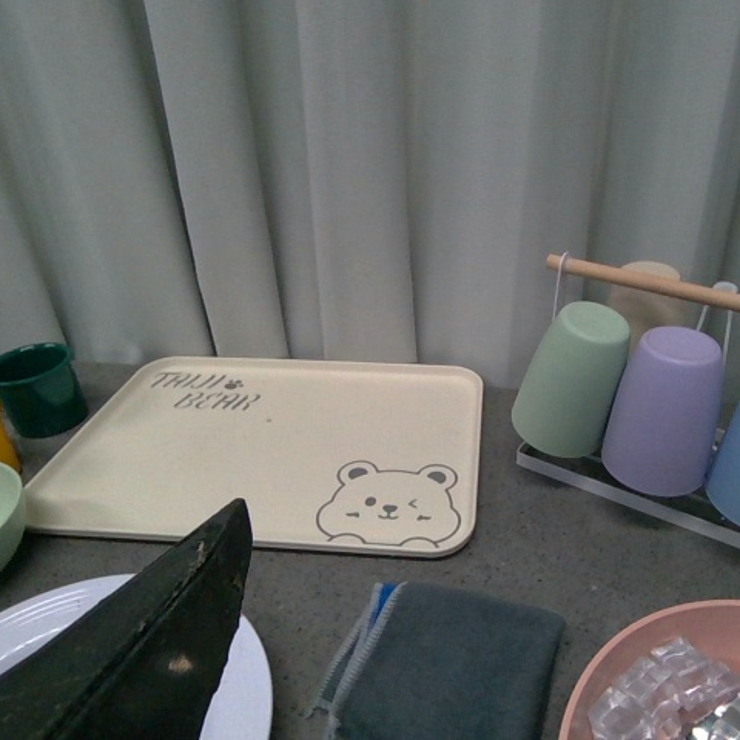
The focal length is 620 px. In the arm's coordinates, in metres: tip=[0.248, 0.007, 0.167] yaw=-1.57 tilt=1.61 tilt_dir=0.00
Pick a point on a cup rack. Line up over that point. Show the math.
Cup rack: pixel (691, 512)
Going straight down, the gripper lands: below the picture
Error right in the picture ≈ 0.182 m
Error up in the picture ≈ 0.298 m
Picture right, in the arm's axes = (cos(yaw), sin(yaw)) = (cos(-1.57), sin(-1.57)) = (0.001, -1.000)
Picture up, in the arm's axes = (-sin(yaw), cos(yaw)) = (1.000, 0.001)
Move = error right · picture right + error up · picture up = 0.182 · (0.001, -1.000) + 0.298 · (1.000, 0.001) = (0.298, -0.182) m
Target = tip + move = (0.248, 0.007) + (0.298, -0.182) = (0.546, -0.175) m
Length of the move = √(0.298² + (-0.182)²) = 0.349 m
Lined up before the move (within 0.02 m)? 0.349 ≥ 0.02, so no
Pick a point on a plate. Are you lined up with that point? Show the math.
Plate: pixel (2, 640)
Going straight down, the gripper lands: below the picture
Error right in the picture ≈ -0.294 m
Error up in the picture ≈ 0.186 m
Picture right, in the arm's axes = (cos(yaw), sin(yaw)) = (cos(-1.57), sin(-1.57)) = (0.001, -1.000)
Picture up, in the arm's axes = (-sin(yaw), cos(yaw)) = (1.000, 0.001)
Move = error right · picture right + error up · picture up = -0.294 · (0.001, -1.000) + 0.186 · (1.000, 0.001) = (0.186, 0.294) m
Target = tip + move = (0.248, 0.007) + (0.186, 0.294) = (0.434, 0.301) m
Length of the move = √(0.186² + 0.294²) = 0.348 m
Lined up (within 0.02 m)? 0.348 ≥ 0.02, so no
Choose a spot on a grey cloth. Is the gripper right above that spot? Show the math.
Grey cloth: pixel (437, 662)
Going straight down, the gripper lands: below the picture
Error right in the picture ≈ -0.017 m
Error up in the picture ≈ 0.168 m
Picture right, in the arm's axes = (cos(yaw), sin(yaw)) = (cos(-1.57), sin(-1.57)) = (0.001, -1.000)
Picture up, in the arm's axes = (-sin(yaw), cos(yaw)) = (1.000, 0.001)
Move = error right · picture right + error up · picture up = -0.017 · (0.001, -1.000) + 0.168 · (1.000, 0.001) = (0.168, 0.017) m
Target = tip + move = (0.248, 0.007) + (0.168, 0.017) = (0.416, 0.024) m
Length of the move = √(0.168² + 0.017²) = 0.169 m
Lined up (within 0.02 m)? 0.169 ≥ 0.02, so no
